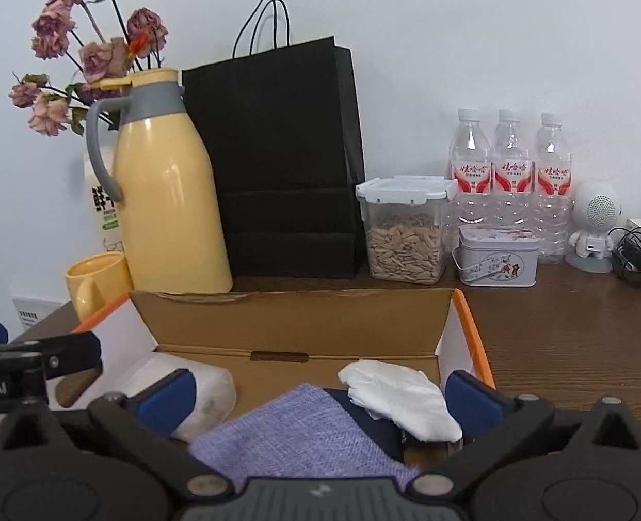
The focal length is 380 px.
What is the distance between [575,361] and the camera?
0.30 meters

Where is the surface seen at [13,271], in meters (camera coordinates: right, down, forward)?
(-1.034, 0.019, 0.991)

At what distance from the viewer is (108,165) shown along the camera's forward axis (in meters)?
0.53

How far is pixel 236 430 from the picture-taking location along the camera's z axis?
0.731 ft

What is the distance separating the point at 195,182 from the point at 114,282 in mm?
172

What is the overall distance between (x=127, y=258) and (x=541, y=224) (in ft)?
1.91

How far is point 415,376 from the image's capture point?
280 millimetres

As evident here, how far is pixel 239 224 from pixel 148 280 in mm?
164

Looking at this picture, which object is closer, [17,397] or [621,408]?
[621,408]

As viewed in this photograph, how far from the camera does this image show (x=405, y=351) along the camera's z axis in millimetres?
337

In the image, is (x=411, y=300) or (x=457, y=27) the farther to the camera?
(x=457, y=27)

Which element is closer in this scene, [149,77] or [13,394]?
[13,394]

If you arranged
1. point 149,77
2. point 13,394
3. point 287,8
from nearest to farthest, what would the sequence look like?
point 13,394 < point 149,77 < point 287,8

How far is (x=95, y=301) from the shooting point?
0.42 m

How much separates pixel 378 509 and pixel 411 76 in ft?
1.92

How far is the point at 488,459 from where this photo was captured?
6.0cm

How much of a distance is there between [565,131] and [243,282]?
544mm

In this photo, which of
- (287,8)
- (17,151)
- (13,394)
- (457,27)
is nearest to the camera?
(13,394)

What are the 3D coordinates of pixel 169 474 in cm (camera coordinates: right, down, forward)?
(-2.7, 3.7, 5.6)

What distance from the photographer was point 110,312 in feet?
1.10

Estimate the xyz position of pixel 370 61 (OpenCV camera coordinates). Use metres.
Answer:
(0.076, -0.306, 0.531)

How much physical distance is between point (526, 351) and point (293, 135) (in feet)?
1.26

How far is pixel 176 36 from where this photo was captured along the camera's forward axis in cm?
59.2
